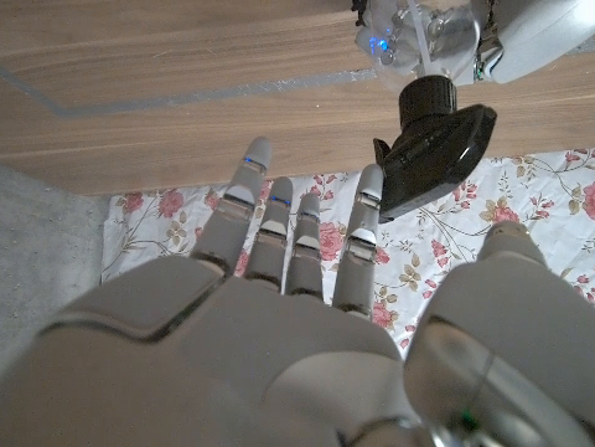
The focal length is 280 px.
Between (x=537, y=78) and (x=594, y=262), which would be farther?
(x=594, y=262)

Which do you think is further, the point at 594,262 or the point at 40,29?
the point at 594,262

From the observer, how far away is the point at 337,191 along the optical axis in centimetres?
62.2

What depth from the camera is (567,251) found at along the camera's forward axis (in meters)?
0.490

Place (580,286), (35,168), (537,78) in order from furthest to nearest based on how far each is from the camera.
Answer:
1. (35,168)
2. (580,286)
3. (537,78)

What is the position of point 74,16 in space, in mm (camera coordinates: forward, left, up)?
(316, 219, 190)

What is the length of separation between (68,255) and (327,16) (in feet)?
2.349

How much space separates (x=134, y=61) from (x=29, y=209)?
448mm

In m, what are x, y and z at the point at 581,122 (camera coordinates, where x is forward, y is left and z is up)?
(0.439, -0.517, 0.171)

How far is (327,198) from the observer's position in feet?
2.045

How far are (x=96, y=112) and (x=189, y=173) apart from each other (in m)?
0.186

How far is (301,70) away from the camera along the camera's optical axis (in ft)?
1.188

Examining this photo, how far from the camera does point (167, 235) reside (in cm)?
67.7

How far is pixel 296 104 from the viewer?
0.421 meters

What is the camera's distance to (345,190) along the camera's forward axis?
2.029 feet

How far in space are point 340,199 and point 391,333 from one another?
0.285m

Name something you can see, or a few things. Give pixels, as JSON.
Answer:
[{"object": "cap", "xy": [431, 148]}, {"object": "clear bottle", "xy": [423, 31]}]

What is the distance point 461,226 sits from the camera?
0.549 m
